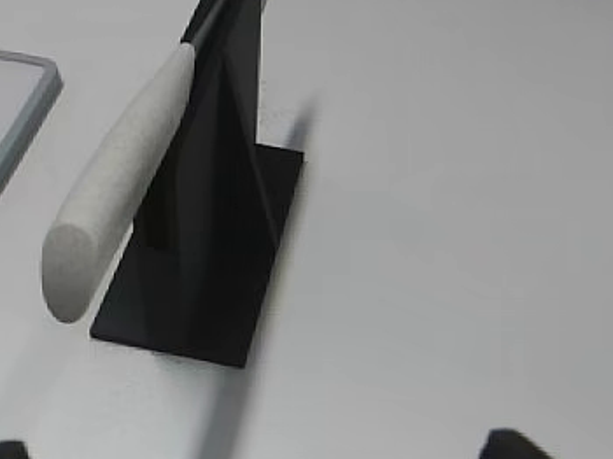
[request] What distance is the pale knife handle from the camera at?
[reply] ~266 millimetres
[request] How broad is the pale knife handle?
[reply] ~21 millimetres
